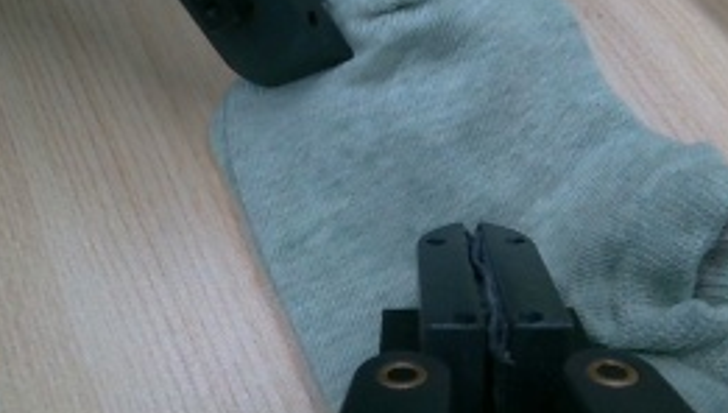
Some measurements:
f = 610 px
Distance of the grey sock at x=486, y=138 from the lens in mm?
around 108 mm
Distance of the wooden table at x=68, y=246 from the lens in mm?
around 135 mm
Distance of the spot at pixel x=464, y=115 from the lens in mm?
around 109 mm
